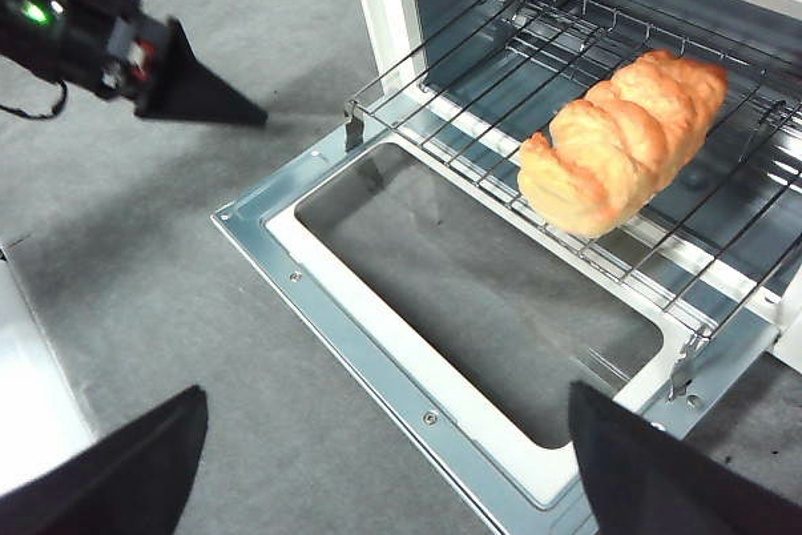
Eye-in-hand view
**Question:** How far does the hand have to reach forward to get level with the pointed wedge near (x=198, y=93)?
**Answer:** 29.1 cm

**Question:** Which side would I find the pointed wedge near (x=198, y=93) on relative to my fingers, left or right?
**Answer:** left

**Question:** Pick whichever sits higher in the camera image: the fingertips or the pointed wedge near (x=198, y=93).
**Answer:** the pointed wedge near (x=198, y=93)

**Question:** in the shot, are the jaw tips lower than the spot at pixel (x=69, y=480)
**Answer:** no

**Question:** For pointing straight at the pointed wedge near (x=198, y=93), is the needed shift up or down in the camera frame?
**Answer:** up

